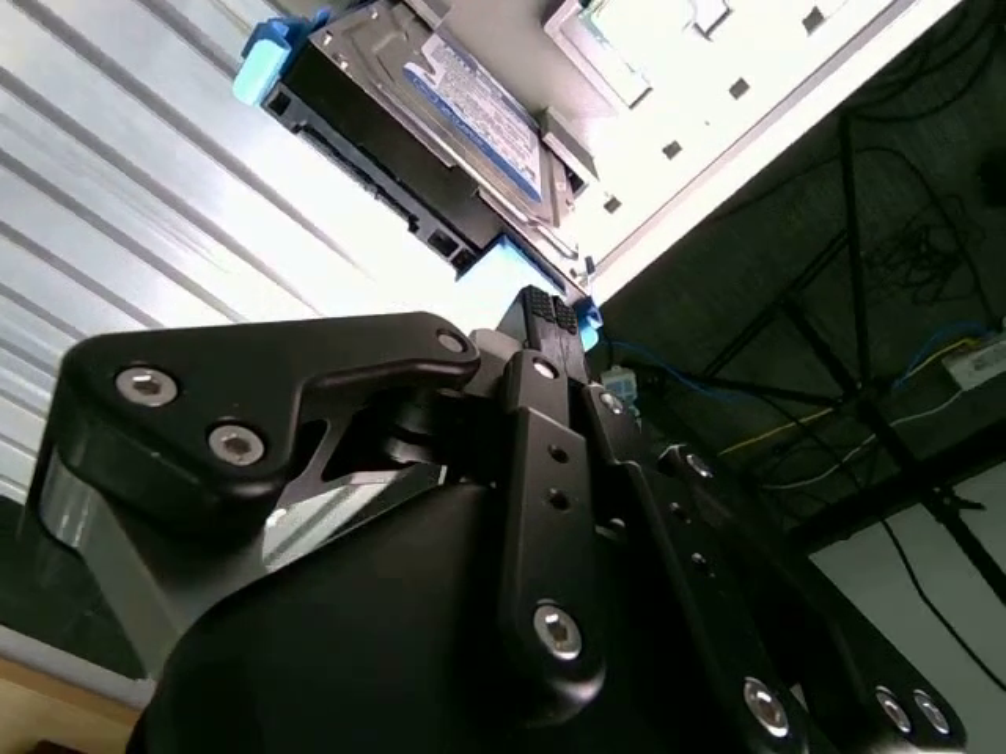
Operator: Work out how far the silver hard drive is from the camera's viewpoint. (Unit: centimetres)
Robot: 19.2 centimeters
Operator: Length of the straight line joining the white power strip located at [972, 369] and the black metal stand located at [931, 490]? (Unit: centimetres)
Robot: 68.8 centimeters
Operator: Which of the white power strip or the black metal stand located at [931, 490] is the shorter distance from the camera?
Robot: the black metal stand
